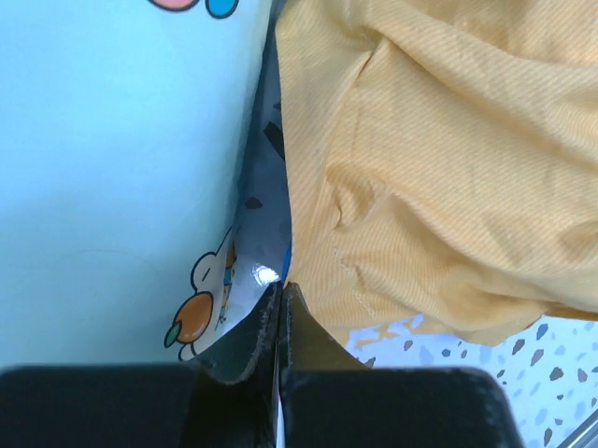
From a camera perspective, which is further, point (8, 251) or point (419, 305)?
point (419, 305)

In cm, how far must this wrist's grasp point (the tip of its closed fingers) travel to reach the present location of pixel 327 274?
5.2

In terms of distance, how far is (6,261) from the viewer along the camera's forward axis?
12.5 cm

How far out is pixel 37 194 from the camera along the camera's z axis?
12.5cm

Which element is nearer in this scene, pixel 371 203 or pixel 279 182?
pixel 371 203

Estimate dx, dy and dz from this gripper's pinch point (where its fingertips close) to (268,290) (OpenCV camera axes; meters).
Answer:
(-0.005, -0.001, -0.017)

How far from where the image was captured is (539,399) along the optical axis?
36.8cm

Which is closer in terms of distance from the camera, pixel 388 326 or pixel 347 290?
pixel 347 290

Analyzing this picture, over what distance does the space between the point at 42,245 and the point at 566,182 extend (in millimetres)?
228

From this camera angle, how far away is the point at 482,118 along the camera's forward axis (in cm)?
17.1

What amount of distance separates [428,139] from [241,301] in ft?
0.521

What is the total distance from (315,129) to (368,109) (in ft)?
0.115

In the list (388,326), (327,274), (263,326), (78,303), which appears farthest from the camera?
(388,326)

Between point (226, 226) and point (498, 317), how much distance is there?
0.173 metres

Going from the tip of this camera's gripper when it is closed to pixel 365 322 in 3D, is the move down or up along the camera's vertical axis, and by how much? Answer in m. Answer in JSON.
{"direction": "down", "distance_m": 0.035}

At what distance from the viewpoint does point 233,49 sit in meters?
0.152

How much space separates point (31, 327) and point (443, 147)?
0.190 meters

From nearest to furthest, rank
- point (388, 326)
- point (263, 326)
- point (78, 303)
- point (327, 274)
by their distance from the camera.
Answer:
1. point (263, 326)
2. point (78, 303)
3. point (327, 274)
4. point (388, 326)

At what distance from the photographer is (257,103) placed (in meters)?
0.238

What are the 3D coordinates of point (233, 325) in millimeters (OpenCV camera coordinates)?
(-50, 68, 252)

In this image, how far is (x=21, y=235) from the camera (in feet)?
0.411

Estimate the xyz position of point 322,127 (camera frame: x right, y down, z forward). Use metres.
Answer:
(0.008, -0.043, 0.156)

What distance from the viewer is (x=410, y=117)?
17.6cm

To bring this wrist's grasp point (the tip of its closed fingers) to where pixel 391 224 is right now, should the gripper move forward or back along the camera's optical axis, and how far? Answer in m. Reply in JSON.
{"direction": "forward", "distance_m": 0.043}

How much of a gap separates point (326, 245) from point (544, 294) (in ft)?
0.398

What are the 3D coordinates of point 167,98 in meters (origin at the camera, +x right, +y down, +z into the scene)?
(-0.053, -0.050, 0.140)

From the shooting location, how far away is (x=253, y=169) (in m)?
0.243
